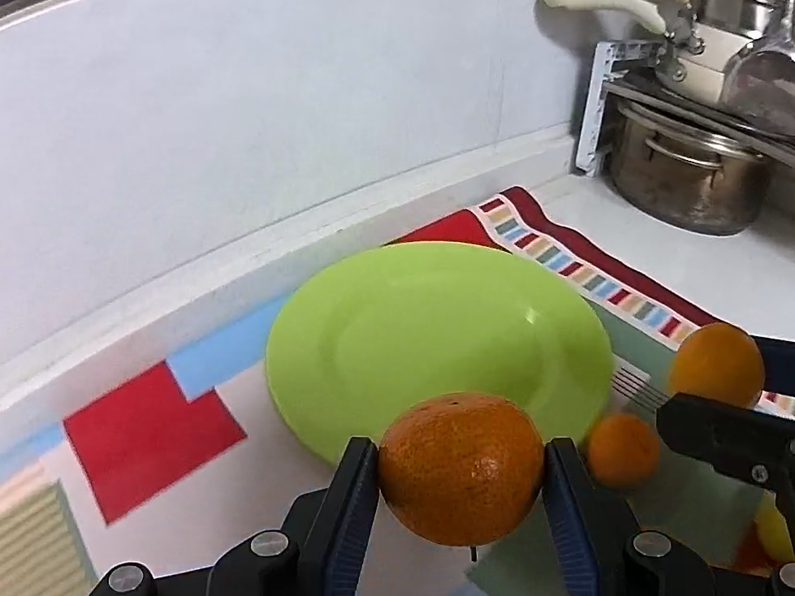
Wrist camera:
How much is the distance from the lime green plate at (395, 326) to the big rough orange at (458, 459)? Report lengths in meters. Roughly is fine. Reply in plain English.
I'd say 0.25 meters.
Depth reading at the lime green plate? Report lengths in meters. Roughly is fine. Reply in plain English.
I'd say 0.34 meters.
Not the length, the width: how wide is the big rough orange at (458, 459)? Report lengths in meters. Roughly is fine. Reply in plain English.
0.04 meters, roughly.
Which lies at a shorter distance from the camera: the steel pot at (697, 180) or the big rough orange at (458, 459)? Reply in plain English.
The big rough orange, by the look of it.
